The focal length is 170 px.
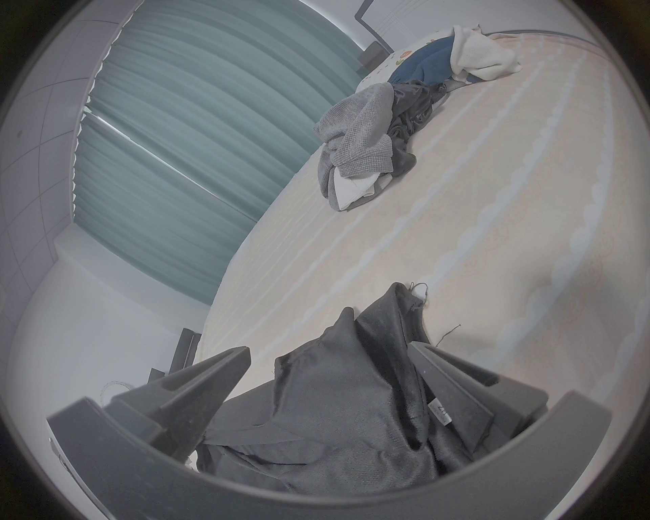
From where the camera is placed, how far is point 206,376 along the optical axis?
53mm

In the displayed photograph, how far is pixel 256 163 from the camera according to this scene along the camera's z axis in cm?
126.8

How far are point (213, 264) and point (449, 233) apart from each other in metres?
2.213

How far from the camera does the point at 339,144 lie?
25.3cm

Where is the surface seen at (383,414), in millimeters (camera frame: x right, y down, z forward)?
(40, 104, 91)

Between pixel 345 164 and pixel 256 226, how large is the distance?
1.105 meters

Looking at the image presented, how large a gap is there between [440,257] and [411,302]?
1.93 inches

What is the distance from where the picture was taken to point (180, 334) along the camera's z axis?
1.769 metres

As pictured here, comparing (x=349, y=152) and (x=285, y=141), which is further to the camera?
(x=285, y=141)

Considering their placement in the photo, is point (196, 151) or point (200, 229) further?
point (200, 229)

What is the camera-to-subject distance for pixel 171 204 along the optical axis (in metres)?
1.311

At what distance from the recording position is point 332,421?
113 mm

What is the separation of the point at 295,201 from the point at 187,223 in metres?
1.519

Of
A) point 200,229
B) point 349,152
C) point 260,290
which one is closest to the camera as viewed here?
point 349,152

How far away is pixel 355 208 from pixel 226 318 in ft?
1.972

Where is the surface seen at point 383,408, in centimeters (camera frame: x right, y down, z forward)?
(4.0, 10.0, 9.4)

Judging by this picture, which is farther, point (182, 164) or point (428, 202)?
point (182, 164)

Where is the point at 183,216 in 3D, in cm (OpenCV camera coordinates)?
(-139.5, -43.4, 141.6)

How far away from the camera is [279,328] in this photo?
0.283m

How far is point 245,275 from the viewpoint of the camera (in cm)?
67.5

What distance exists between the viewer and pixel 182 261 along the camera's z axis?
1.730m

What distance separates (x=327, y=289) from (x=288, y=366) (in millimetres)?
111

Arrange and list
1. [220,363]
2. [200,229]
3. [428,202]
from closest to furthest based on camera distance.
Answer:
[220,363] → [428,202] → [200,229]
